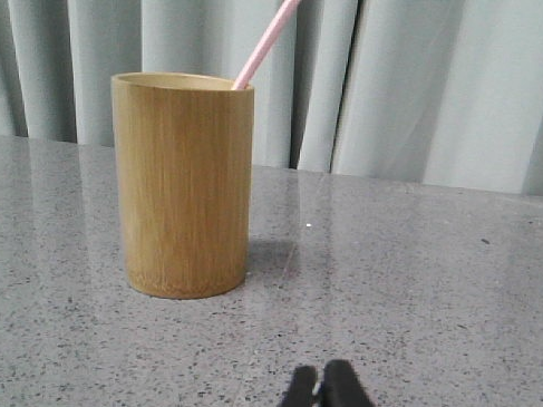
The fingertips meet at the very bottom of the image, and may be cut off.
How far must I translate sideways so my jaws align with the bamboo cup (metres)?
0.082m left.
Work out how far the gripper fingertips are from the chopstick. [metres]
0.281m.
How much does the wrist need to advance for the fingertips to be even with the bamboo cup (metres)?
0.209m.
